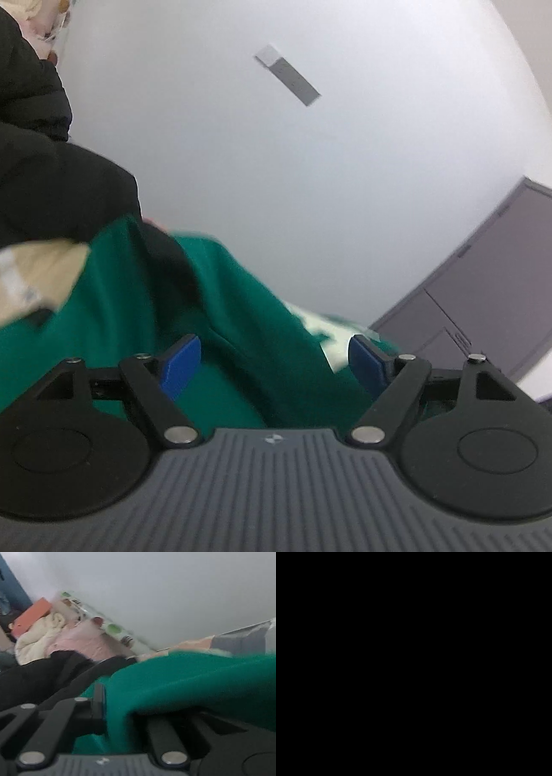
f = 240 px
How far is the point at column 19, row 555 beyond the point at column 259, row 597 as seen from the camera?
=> 0.46 m farther.
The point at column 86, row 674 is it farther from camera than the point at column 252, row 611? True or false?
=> False
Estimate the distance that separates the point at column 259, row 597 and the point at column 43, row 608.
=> They're about 1.61 m apart.
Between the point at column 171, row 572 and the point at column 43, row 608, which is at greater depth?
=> It would be the point at column 43, row 608.
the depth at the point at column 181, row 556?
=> 1.35 m, roughly.
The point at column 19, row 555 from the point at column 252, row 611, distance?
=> roughly 1.89 m
